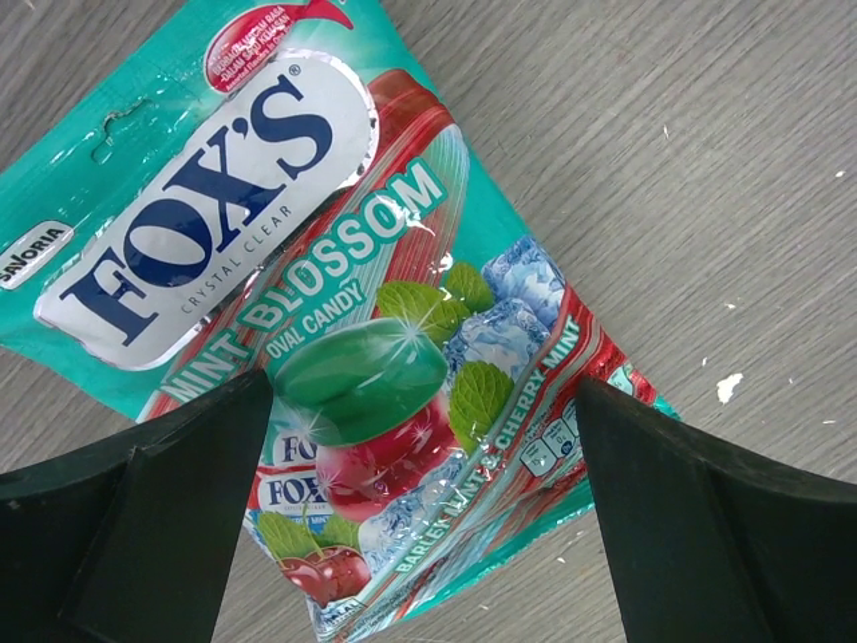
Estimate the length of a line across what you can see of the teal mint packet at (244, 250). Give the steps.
Physical span: about 16.3 cm
Edge pixels: (116, 72), (481, 578)
Span in the image = sqrt((481 - 116)^2 + (578 - 72)^2) = 624 px
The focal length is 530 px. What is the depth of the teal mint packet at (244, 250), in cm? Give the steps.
Distance from the camera = focal length * physical span / span in the image = 530 * 16.3 / 624 = 13.8 cm
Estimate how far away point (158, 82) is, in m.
0.120
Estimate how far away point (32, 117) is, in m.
0.138
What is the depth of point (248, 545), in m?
0.184
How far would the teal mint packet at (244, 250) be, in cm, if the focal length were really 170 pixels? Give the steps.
Distance from the camera = focal length * physical span / span in the image = 170 * 16.3 / 624 = 4.4 cm
